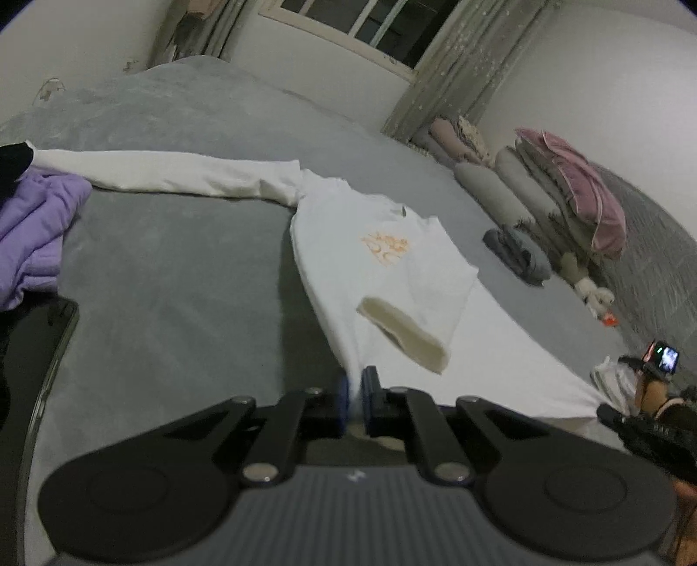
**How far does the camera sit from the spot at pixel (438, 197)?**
37.6 inches or so.

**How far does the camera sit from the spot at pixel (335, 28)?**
73.2 inches or so.

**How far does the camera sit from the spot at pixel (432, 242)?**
20.7 inches or so.

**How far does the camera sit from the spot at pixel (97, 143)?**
11.0 inches or so.

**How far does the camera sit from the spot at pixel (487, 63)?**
81.9 inches or so.

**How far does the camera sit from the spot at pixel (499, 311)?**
18.9 inches or so.

